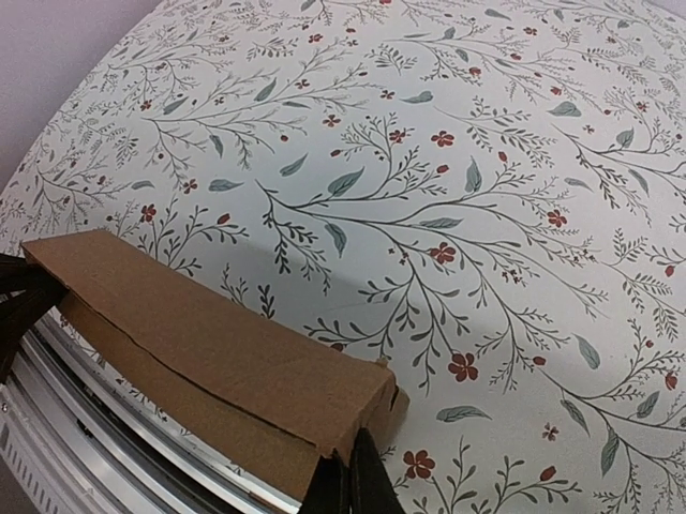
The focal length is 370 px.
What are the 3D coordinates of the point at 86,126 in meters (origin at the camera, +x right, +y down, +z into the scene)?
(-0.337, -0.167, 0.375)

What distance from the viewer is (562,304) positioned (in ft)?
0.670

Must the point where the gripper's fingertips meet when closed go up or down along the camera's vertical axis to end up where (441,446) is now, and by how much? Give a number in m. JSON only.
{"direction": "down", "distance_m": 0.057}

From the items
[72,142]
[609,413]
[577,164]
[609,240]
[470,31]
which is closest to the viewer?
[609,413]

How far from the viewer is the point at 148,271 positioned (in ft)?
0.511

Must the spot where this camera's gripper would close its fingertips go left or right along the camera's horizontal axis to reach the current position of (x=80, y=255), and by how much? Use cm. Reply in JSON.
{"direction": "left", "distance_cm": 13.1}

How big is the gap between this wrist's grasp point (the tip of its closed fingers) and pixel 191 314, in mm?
82

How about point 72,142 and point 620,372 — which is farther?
point 72,142

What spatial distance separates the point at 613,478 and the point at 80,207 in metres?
0.509

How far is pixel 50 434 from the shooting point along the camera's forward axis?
0.723 feet

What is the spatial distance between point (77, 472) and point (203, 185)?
26.9cm

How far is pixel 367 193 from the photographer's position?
10.17 inches

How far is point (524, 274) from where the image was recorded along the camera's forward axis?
21.6 cm

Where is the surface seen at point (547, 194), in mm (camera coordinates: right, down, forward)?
(146, -44, 235)

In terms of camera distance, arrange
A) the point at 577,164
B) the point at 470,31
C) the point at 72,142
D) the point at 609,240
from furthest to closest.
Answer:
1. the point at 72,142
2. the point at 470,31
3. the point at 577,164
4. the point at 609,240

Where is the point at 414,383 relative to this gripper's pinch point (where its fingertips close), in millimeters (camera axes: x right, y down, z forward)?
(40, 23, 110)

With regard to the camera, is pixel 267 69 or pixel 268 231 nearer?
pixel 268 231

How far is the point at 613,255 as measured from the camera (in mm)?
208

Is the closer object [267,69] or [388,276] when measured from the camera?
[388,276]

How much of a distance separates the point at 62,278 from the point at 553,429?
0.885ft

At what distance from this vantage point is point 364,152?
0.273 meters

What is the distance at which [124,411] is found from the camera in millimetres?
226

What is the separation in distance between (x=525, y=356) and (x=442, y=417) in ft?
0.205

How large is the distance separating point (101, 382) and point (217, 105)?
0.908ft

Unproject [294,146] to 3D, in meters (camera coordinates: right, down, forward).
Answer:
(-0.041, -0.089, 0.288)

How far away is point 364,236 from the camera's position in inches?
9.66

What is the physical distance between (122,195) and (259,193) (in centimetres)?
15.2
